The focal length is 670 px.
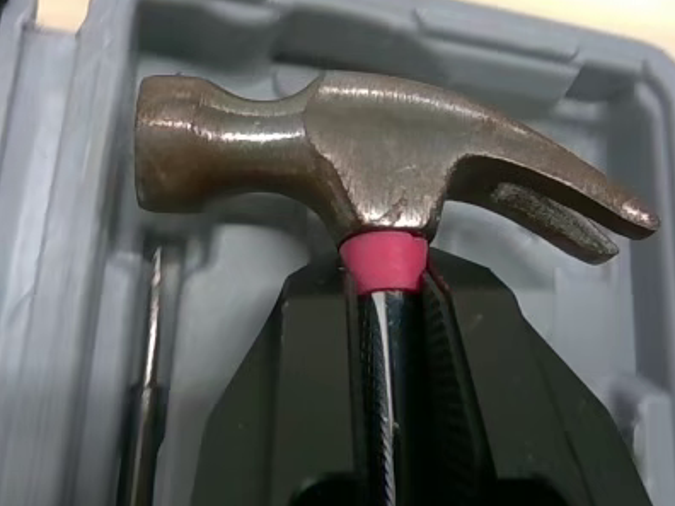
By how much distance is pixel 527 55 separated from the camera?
0.128 meters

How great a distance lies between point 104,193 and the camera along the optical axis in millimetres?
108

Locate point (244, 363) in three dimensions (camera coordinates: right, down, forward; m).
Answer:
(-0.010, 0.012, 0.076)

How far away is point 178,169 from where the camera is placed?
0.312ft

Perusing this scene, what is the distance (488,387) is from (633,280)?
0.075 metres

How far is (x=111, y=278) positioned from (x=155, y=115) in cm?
3.0

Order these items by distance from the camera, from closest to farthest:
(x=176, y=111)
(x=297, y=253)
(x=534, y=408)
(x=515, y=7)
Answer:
(x=534, y=408)
(x=176, y=111)
(x=297, y=253)
(x=515, y=7)

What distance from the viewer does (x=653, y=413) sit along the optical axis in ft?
0.399

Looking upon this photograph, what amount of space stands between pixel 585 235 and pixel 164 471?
75mm

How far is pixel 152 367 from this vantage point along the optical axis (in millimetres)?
106

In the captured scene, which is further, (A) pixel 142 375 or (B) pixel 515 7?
(B) pixel 515 7

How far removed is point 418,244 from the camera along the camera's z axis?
0.094m

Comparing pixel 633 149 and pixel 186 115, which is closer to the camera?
pixel 186 115

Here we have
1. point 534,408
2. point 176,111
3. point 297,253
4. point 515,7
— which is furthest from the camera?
point 515,7

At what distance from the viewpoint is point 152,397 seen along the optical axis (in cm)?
10.5

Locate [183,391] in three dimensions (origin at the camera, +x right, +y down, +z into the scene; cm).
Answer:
(-2.4, 2.1, 10.6)

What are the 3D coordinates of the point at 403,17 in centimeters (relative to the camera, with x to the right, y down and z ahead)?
(1.2, -4.4, 12.2)

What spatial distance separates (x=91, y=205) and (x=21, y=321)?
0.82 inches

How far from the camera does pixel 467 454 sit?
64 millimetres

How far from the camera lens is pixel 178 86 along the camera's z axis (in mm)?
97

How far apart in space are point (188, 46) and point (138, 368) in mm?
58
